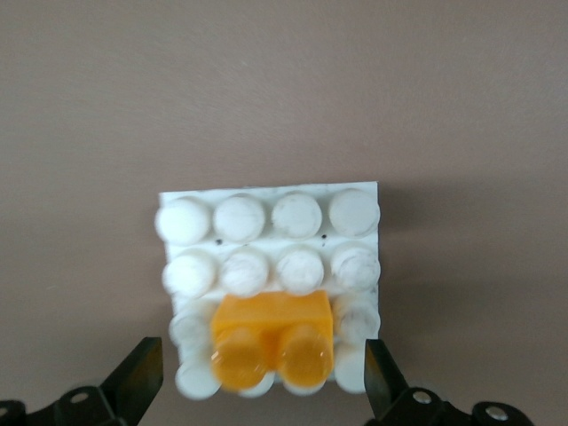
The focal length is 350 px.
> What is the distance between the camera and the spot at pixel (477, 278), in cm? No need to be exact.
~22cm.
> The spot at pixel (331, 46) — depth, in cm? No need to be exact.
~19cm.
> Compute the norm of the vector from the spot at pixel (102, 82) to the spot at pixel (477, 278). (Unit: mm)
~255mm.
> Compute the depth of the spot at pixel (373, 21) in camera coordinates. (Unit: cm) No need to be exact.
~19cm.
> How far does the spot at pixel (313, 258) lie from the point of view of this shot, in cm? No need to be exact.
~20cm.
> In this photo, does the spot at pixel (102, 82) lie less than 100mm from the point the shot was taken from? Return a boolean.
False
